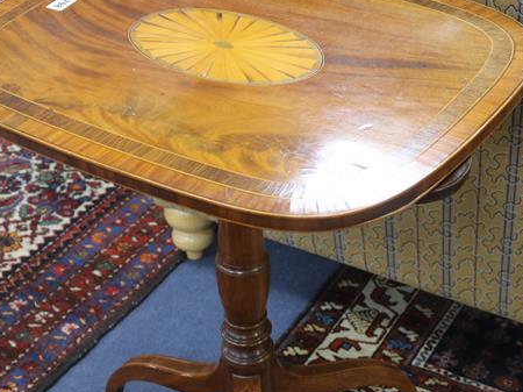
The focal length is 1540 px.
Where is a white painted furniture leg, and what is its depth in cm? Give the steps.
Pixel: (190, 230)
Edges: (169, 207), (205, 249)
Apparent size = sqrt((205 - 169)^2 + (249 - 207)^2) = 55 px
True size ≈ 8.9 cm
Depth = focal length * true size / apparent size = 1540 * 8.9 / 55 = 249.2 cm
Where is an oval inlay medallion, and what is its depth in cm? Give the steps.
Pixel: (227, 45)
Edges: (129, 31), (322, 62)
Apparent size = sqrt((322 - 129)^2 + (62 - 31)^2) = 195 px
True size ≈ 22.8 cm
Depth = focal length * true size / apparent size = 1540 * 22.8 / 195 = 180.1 cm
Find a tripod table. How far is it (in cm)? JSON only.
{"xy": [241, 125], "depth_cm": 166.1}
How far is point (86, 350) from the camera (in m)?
2.359
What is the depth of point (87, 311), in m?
2.442
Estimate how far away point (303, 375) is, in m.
2.106
